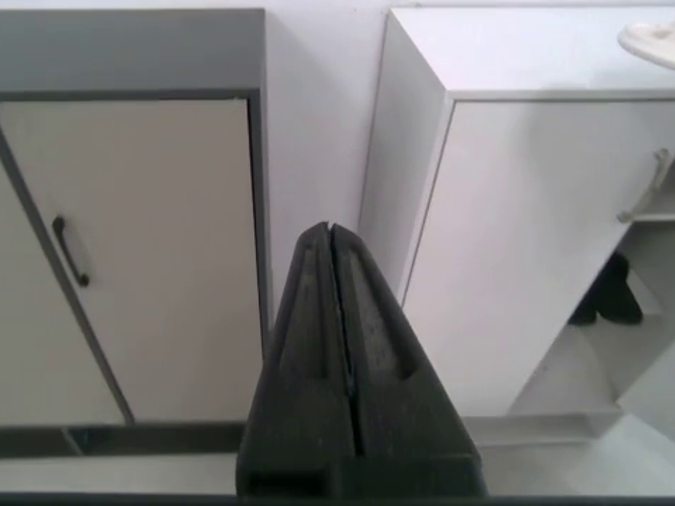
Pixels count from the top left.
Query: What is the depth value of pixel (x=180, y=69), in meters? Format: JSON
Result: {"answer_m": 0.443}
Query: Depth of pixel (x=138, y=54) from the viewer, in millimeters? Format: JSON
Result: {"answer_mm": 466}
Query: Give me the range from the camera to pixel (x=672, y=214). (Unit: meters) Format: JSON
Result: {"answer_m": 0.664}
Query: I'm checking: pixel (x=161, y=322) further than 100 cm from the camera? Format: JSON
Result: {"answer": false}
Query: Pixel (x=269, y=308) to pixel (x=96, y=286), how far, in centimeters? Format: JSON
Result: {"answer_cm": 22.6}
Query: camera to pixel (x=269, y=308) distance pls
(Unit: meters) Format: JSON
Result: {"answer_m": 0.622}
